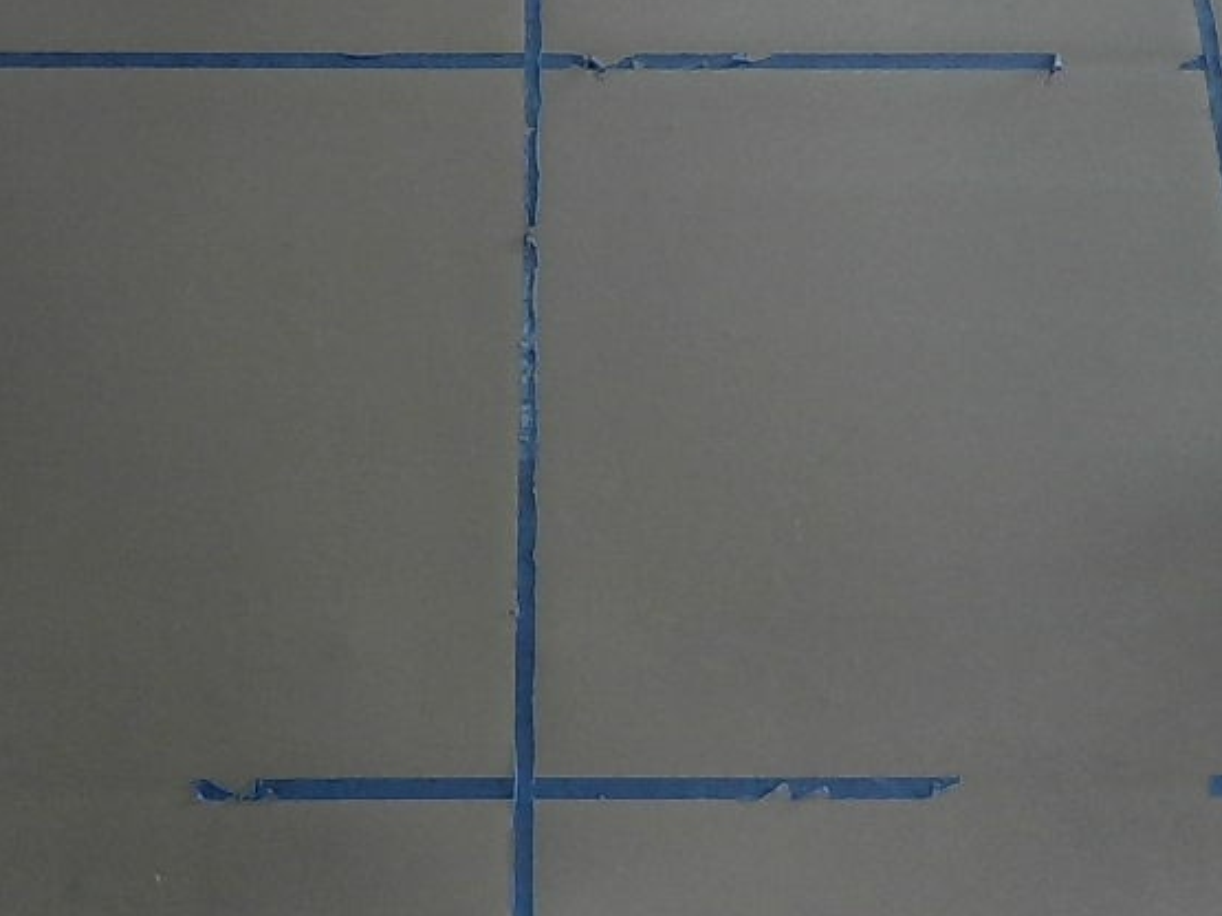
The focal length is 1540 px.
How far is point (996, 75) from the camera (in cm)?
89.7
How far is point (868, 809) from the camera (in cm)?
75.5
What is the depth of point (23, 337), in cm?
83.3
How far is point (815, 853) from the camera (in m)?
0.747
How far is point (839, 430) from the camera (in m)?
0.820
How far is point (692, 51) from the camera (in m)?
0.898
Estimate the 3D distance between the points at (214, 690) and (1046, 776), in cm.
41.5
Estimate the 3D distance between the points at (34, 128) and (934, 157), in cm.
51.5
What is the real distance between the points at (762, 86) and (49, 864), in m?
0.553
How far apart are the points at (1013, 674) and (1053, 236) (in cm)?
24.1
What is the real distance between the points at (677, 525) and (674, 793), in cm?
13.2
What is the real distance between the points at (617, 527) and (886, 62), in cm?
31.4
